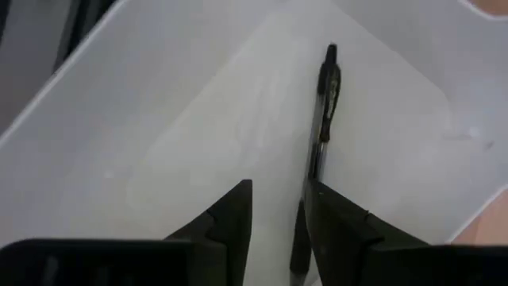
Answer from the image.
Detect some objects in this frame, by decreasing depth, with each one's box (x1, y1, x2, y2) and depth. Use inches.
- white plastic bin: [0, 0, 504, 285], 6.2 in
- black pen: [290, 44, 341, 286], 5.8 in

